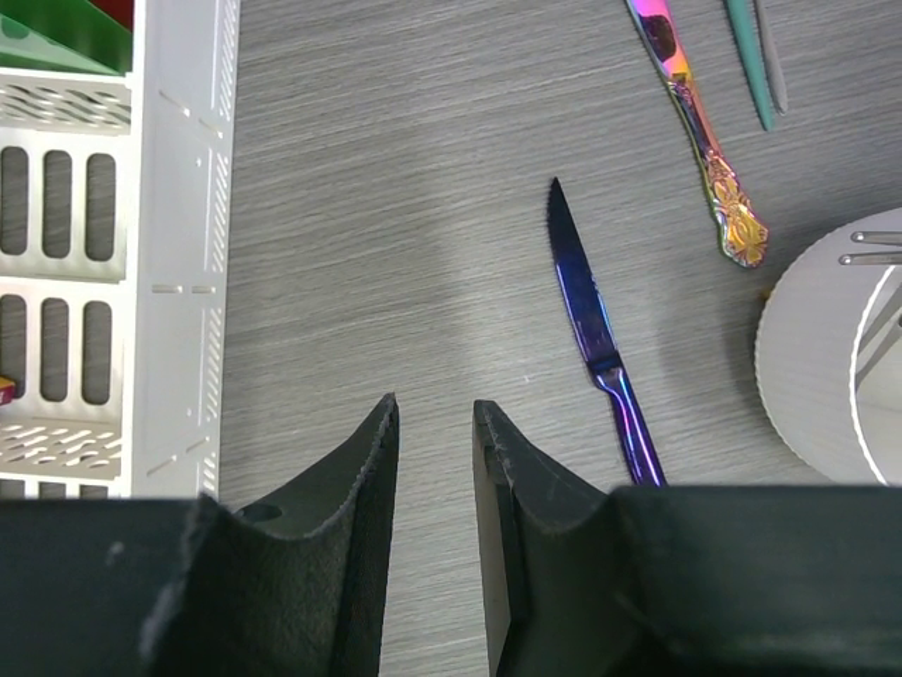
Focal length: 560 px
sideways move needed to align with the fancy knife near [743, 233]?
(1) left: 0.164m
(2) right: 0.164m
(2)
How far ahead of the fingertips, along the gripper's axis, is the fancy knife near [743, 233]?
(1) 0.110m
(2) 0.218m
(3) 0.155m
(3)
